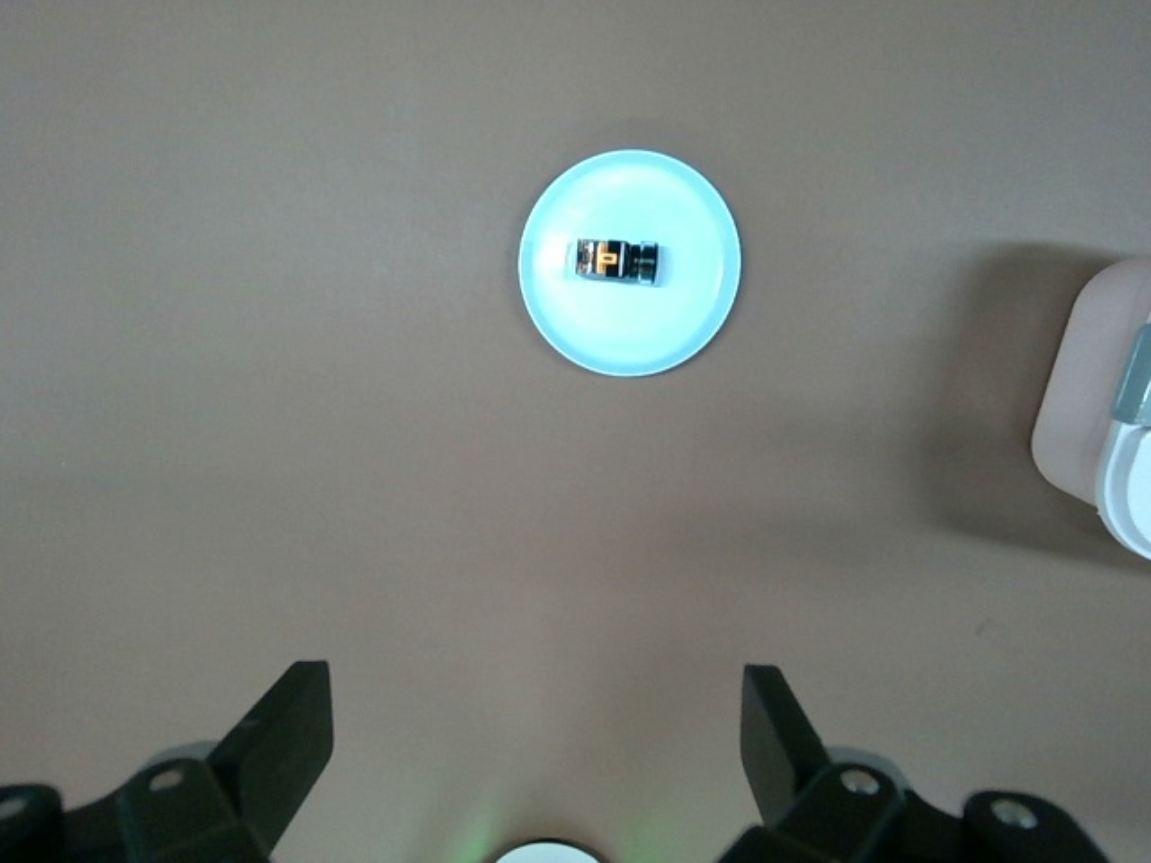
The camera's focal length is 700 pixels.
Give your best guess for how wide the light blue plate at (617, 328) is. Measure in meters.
About 0.186 meters

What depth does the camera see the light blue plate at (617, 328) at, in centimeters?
About 60.4 centimeters

